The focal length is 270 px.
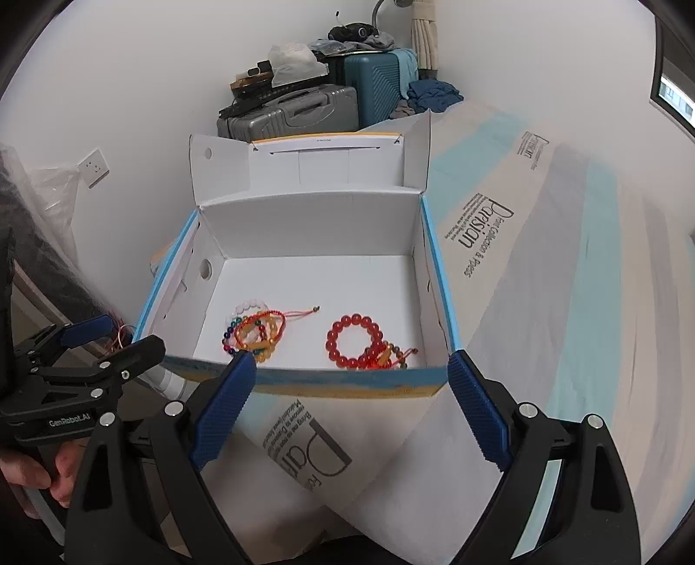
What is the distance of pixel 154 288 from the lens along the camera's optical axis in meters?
0.258

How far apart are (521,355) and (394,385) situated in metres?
0.204

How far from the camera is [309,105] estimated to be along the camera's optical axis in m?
0.689

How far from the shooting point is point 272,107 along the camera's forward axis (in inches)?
25.06

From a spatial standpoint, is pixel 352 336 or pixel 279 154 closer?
pixel 352 336

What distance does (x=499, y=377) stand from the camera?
11.55 inches

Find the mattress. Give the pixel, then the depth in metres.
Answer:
[564, 304], 0.354 metres

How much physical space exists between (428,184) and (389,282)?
307 mm

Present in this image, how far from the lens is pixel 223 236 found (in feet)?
1.294

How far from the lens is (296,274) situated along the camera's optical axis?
0.408m

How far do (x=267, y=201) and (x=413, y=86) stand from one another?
0.958 metres

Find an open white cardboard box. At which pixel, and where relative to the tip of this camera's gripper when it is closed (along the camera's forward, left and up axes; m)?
[312,230], offset (0.257, 0.062, 0.114)

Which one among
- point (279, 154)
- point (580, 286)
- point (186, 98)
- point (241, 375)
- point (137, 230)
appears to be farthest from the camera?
point (137, 230)

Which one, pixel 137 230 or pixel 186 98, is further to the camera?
pixel 137 230

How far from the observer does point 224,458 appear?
0.683 m

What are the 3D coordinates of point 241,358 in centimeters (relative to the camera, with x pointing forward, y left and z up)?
(9.8, 4.5, -3.1)

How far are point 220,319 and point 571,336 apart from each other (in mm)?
553

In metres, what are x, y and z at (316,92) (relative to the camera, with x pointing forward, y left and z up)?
(0.713, 0.124, 0.625)

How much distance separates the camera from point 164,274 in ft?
0.903
